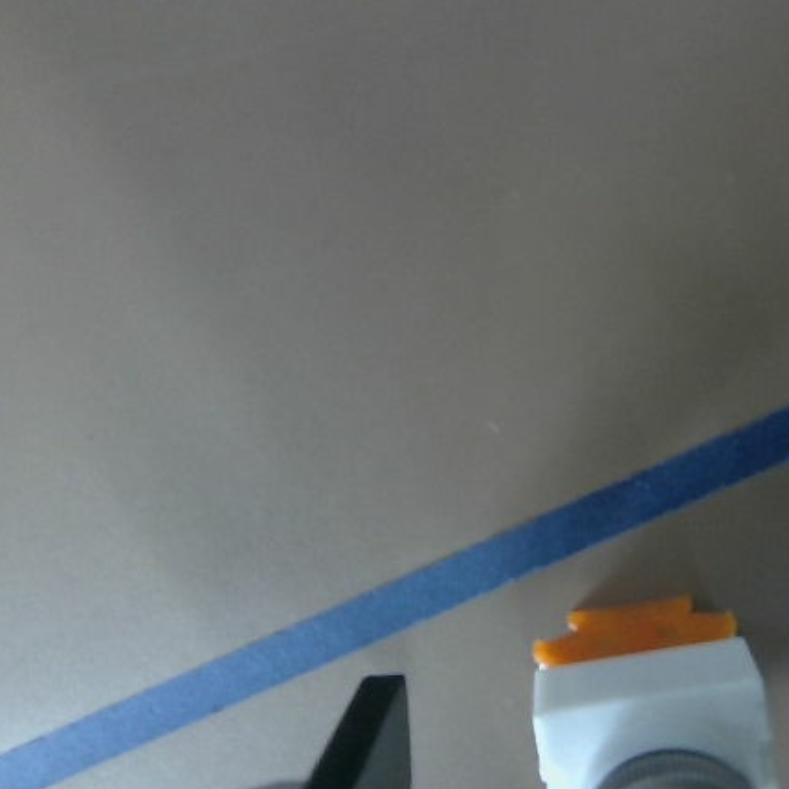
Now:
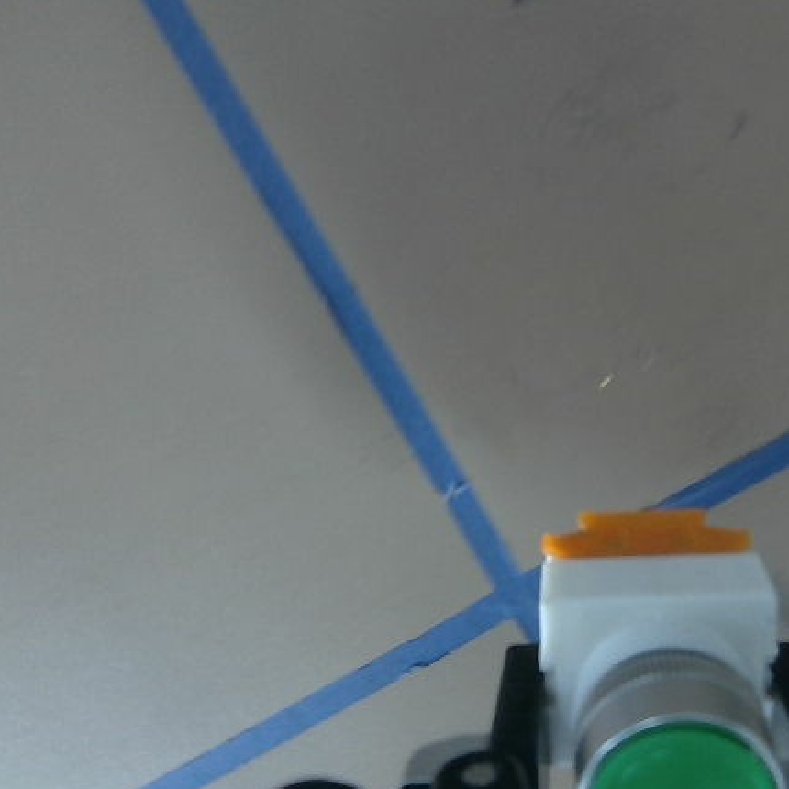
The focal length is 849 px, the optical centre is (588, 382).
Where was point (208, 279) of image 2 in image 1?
out of view
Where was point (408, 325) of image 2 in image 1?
out of view
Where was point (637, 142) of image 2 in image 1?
out of view
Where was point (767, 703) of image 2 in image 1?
on the gripper
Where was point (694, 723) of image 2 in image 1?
moved
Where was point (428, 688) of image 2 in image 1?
out of view
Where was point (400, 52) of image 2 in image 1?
out of view
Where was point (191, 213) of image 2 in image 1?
out of view
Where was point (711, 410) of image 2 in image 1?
out of view
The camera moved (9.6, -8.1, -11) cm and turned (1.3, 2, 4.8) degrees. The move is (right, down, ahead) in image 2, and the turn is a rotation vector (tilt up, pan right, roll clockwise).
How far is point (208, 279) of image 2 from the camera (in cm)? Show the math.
In image 1: out of view, so can't triangulate
Estimated depth: about 25.0 cm
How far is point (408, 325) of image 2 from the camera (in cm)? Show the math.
In image 1: out of view, so can't triangulate
Estimated depth: about 25.6 cm
